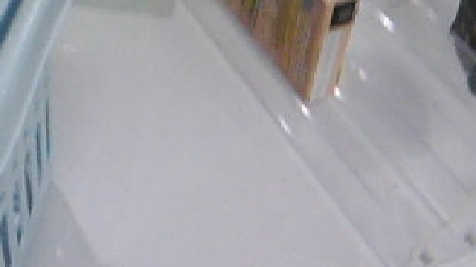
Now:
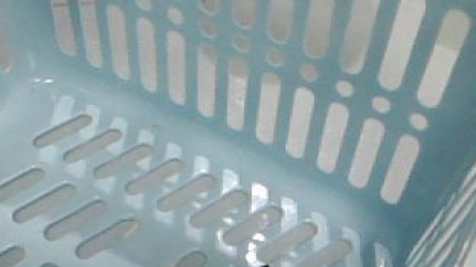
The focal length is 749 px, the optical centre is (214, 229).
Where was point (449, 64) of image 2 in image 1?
out of view
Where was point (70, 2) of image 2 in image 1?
out of view
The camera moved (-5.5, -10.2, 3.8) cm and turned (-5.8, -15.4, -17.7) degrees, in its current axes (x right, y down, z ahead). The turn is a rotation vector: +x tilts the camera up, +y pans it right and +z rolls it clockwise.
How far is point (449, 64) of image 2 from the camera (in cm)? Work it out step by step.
Same point in image 1: out of view, so can't triangulate
Depth by eye: about 31.5 cm
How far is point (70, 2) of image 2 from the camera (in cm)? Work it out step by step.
Same point in image 1: out of view, so can't triangulate
Depth by eye: about 41.8 cm
